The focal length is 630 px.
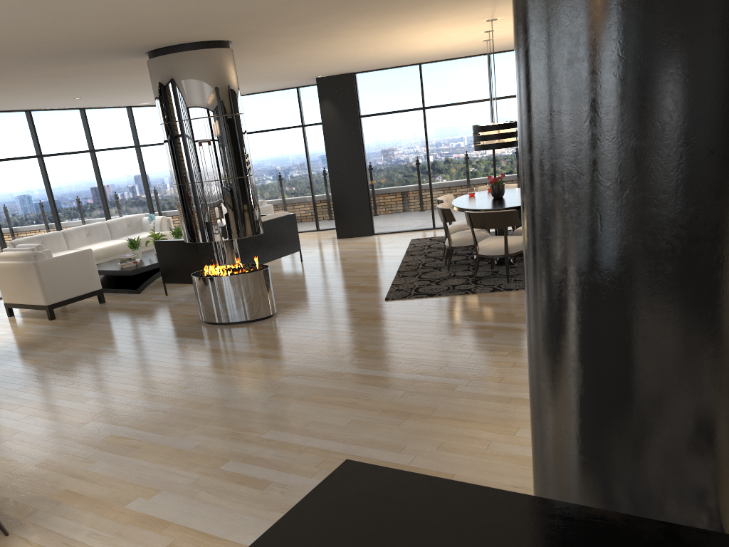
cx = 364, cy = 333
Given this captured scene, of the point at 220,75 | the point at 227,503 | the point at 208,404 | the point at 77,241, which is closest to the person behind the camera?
the point at 227,503

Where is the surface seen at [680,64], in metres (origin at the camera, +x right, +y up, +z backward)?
(0.86, 0.73, -1.71)

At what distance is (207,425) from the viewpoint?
14.0 feet

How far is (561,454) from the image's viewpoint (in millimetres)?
2174

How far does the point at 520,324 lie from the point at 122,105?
900cm

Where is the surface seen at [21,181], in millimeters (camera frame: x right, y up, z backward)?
(-5424, 2407, -9923)

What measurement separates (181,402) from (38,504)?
1.37 m

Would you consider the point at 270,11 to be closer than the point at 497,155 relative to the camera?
Yes

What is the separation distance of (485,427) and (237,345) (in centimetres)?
295

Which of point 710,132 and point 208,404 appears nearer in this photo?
point 710,132

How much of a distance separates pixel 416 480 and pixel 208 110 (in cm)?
553

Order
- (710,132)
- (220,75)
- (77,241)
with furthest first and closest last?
(77,241) → (220,75) → (710,132)

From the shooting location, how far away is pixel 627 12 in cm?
168

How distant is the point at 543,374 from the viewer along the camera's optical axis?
7.01 feet

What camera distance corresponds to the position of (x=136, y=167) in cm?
1174

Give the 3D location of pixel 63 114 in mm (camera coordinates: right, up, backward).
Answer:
(-5016, 3649, -10455)

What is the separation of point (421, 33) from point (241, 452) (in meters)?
5.37

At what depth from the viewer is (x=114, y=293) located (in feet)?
29.6

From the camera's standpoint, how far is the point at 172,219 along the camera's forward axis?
1254 cm

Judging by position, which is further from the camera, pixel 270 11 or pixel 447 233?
pixel 447 233

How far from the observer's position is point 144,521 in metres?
3.23

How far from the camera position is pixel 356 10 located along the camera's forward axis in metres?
5.27

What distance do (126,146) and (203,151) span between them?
634 centimetres
